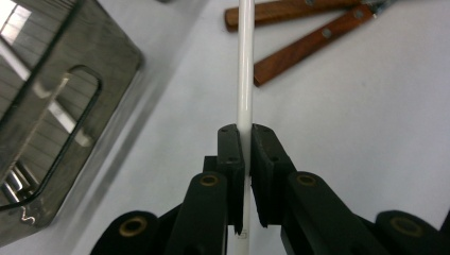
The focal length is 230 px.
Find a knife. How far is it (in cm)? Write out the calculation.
Pixel: (277, 63)
Edges: (317, 29), (326, 44)
Size in pixels = √((326 − 317)² + (44 − 29)²) = 17 px
Physical size ≈ 1.3 cm
Distance from the camera = focal length × physical size / size in pixels = 230 × 1.3 / 17 = 17.6 cm
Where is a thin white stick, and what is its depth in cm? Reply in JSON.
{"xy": [242, 98], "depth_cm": 8.8}
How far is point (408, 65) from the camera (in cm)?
16.7
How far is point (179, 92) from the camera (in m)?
0.173
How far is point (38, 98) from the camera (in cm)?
10.4
